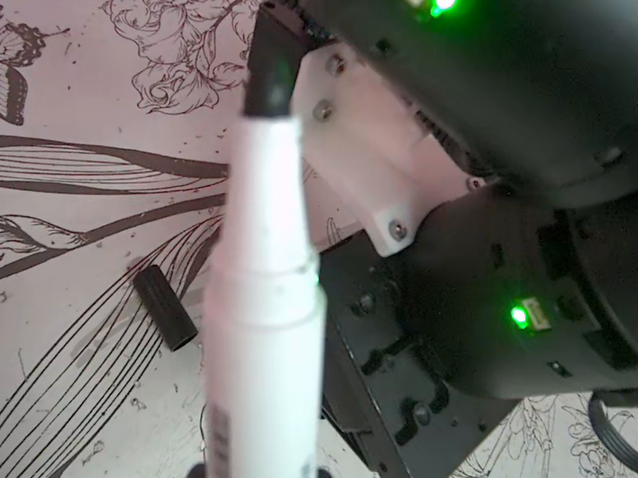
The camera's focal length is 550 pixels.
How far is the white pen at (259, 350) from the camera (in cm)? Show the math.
Physical size ≈ 1.3 cm
Opposite edges: (203, 348), (324, 353)
Apparent size = √((324 - 203)² + (353 - 348)²) = 121 px
Depth = focal length · physical size / apparent size = 550 · 1.3 / 121 = 5.9 cm
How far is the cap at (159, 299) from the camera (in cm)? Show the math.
Physical size ≈ 3.6 cm
Opposite edges: (142, 269), (185, 344)
Apparent size = √((185 - 142)² + (344 - 269)²) = 86 px
Depth = focal length · physical size / apparent size = 550 · 3.6 / 86 = 23.0 cm
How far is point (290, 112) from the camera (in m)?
0.054
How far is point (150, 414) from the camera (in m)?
0.223
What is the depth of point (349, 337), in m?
0.154
